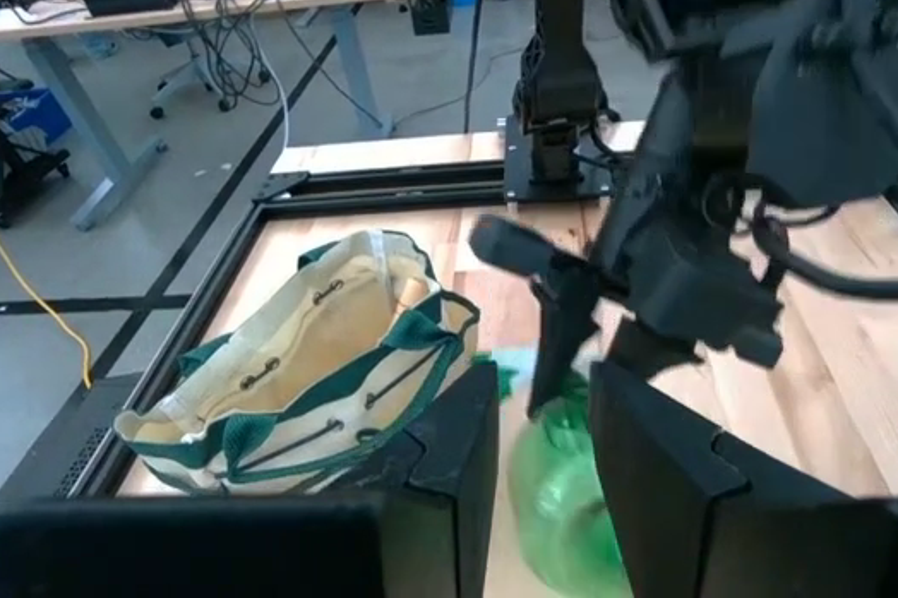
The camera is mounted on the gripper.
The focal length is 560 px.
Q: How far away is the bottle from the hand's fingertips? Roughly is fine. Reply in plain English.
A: Around 0.20 meters, I'd say.
